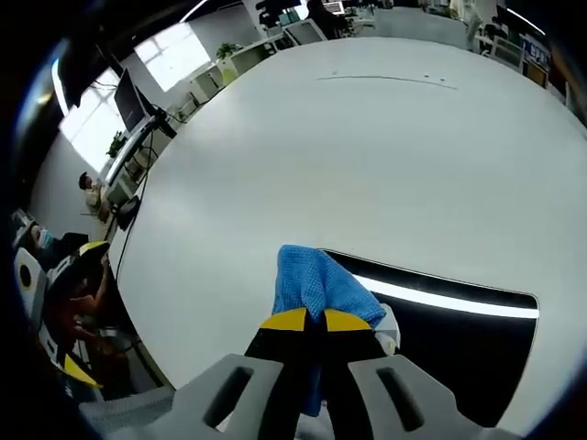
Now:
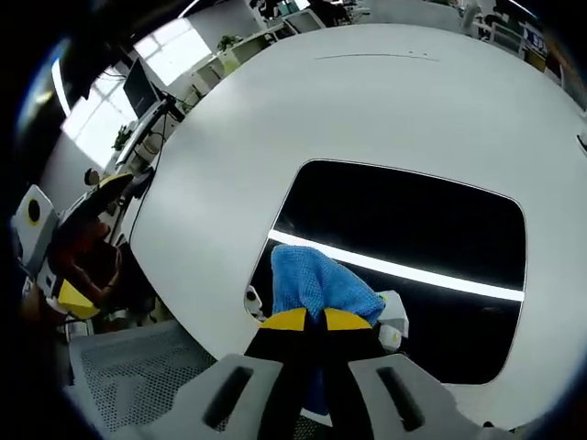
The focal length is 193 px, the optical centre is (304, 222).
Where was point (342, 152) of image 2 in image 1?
[355, 240]
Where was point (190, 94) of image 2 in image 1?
[187, 103]
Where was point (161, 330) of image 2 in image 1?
[160, 397]
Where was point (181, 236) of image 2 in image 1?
[168, 304]
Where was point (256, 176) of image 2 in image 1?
[246, 256]
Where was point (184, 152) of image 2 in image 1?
[169, 188]
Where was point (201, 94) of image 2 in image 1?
[198, 103]
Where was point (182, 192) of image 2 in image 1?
[165, 246]
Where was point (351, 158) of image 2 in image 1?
[366, 251]
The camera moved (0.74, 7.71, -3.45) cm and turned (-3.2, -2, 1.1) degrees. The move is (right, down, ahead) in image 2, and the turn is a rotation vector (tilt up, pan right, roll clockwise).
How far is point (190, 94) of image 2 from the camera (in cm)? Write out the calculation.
Same point in image 1: (187, 103)
Lens distortion: too large to triangulate
Depth by eye ≈ 315.4 cm
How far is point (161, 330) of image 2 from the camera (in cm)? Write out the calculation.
Same point in image 1: (160, 397)
Lens distortion: too large to triangulate
Depth by eye ≈ 15.6 cm
